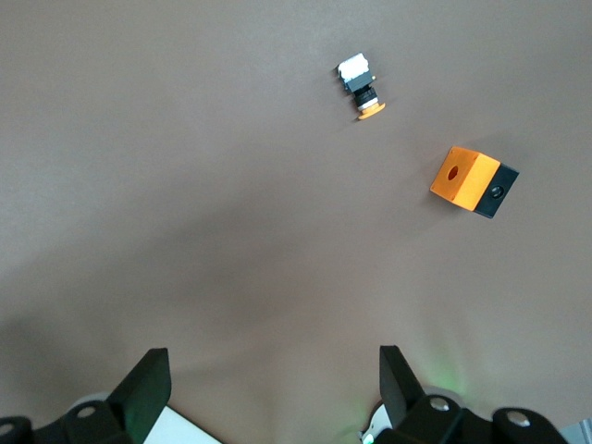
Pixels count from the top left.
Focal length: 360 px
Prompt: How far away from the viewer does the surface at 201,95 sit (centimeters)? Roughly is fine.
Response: That's 47 cm.

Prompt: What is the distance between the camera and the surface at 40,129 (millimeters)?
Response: 473 mm or so.

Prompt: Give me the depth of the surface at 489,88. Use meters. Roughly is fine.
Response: I'd estimate 0.50 m.

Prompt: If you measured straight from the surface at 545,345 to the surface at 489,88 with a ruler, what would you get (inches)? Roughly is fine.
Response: They're about 19 in apart.

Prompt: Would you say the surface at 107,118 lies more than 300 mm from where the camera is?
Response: Yes.

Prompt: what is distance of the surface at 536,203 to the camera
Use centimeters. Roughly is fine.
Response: Looks like 56 cm.

